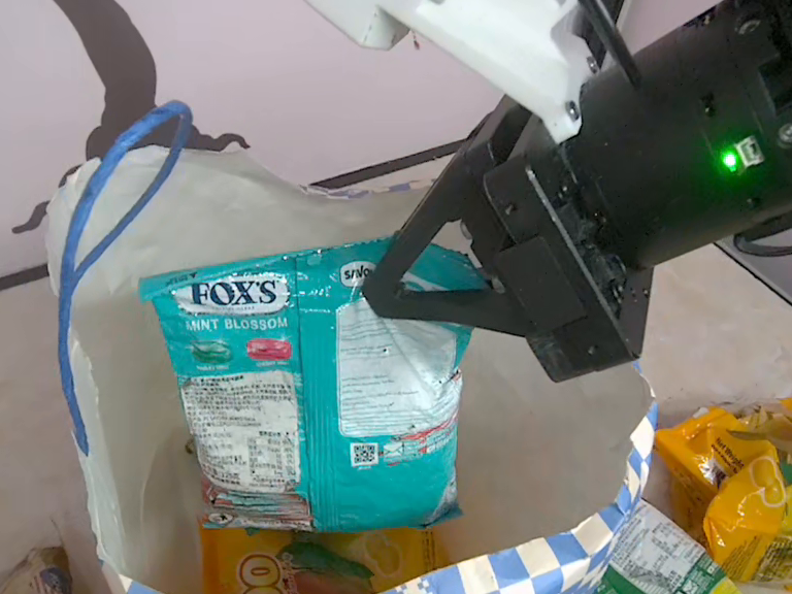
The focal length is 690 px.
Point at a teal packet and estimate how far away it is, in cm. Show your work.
Position in the image: (318, 392)
Edge pixels: (185, 413), (460, 375)
Size in the image = sqrt((460 - 185)^2 + (413 - 375)^2) = 278 px
Physical size: about 12.4 cm
Depth = focal length * physical size / size in the image = 690 * 12.4 / 278 = 30.8 cm
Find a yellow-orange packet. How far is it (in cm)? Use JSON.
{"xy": [771, 495], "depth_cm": 48.2}
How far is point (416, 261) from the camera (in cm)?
25.1
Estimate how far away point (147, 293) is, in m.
0.28
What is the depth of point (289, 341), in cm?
28.8
